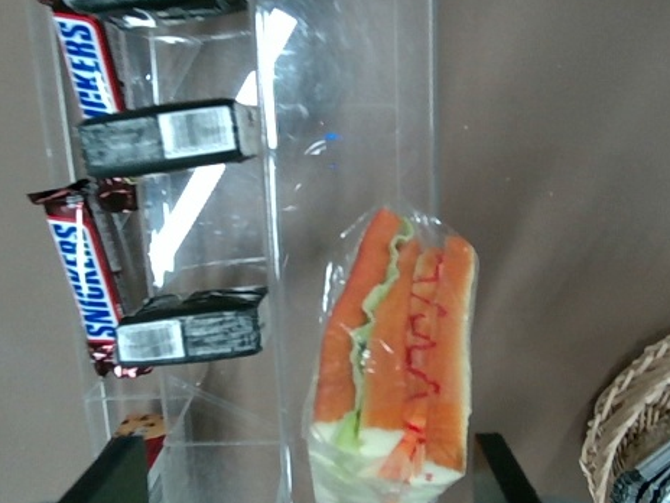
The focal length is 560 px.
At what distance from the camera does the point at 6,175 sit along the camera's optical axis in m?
0.40

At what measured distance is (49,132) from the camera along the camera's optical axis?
395 mm

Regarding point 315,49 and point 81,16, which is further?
point 81,16

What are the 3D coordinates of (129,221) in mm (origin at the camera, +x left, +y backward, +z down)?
(145, -395, -21)

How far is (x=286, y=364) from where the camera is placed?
275 millimetres

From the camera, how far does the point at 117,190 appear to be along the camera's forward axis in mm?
362

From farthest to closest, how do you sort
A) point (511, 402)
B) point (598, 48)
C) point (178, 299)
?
point (511, 402) → point (598, 48) → point (178, 299)

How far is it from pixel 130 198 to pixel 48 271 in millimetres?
109

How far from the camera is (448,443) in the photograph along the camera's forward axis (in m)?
0.15

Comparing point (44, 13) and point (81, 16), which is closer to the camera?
point (81, 16)

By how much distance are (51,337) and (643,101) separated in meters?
0.46

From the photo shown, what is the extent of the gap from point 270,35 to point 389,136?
6.8 cm

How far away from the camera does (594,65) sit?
14.47 inches

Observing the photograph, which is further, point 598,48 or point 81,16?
point 598,48

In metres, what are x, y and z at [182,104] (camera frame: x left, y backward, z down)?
(0.069, -0.254, -0.067)

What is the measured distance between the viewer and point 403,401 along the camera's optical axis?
16.1cm

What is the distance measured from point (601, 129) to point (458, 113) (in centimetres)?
10.0

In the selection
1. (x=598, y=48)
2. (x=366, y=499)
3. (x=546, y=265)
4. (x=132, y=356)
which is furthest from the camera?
(x=546, y=265)

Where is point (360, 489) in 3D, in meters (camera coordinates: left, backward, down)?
(-0.009, -0.199, 0.085)

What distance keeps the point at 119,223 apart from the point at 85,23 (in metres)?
0.13

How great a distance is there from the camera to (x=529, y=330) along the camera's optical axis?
412 mm

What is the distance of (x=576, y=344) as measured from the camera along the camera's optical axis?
1.355 feet

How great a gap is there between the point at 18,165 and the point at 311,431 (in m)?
0.34
